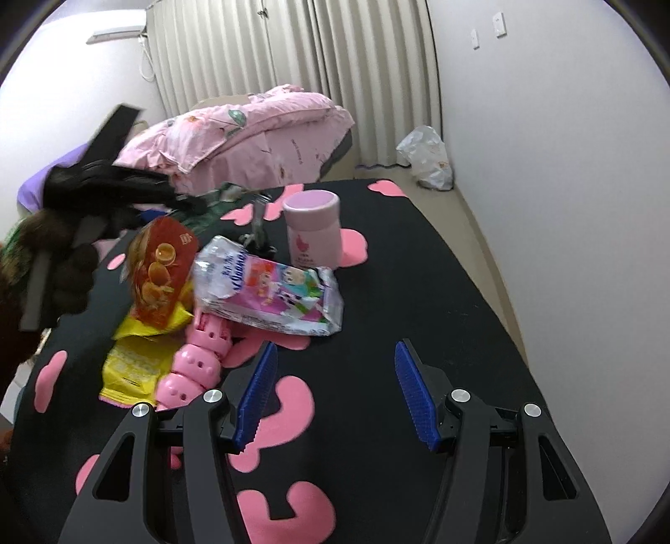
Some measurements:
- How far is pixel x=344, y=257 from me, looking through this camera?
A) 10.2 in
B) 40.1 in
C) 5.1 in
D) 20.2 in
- A
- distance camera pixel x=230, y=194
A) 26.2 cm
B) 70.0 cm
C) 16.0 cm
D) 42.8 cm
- A
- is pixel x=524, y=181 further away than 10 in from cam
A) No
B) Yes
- B
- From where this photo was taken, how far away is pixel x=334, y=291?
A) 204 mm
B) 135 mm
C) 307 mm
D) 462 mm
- A
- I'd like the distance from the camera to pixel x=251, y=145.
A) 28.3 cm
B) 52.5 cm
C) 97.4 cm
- B
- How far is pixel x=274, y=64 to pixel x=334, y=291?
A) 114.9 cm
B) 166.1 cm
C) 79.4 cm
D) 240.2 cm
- D
